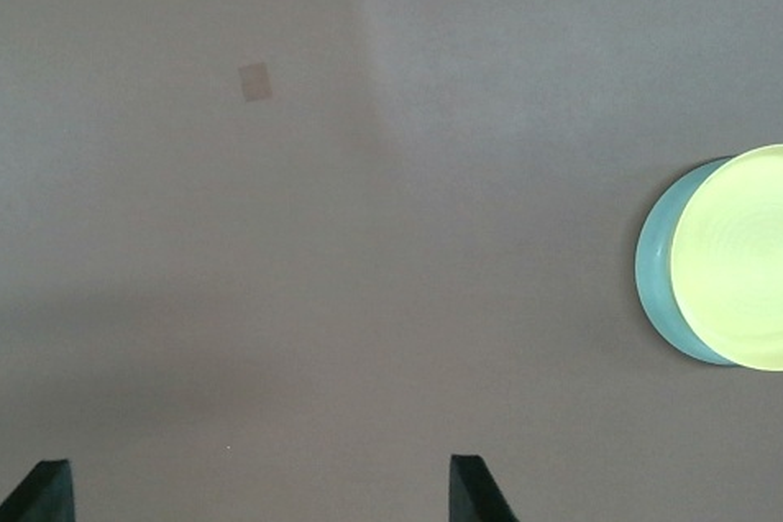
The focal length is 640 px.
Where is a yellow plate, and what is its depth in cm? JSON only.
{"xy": [749, 233], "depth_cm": 52.9}
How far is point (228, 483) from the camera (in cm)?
56.8
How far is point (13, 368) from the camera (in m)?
0.56
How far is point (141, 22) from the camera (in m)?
0.53
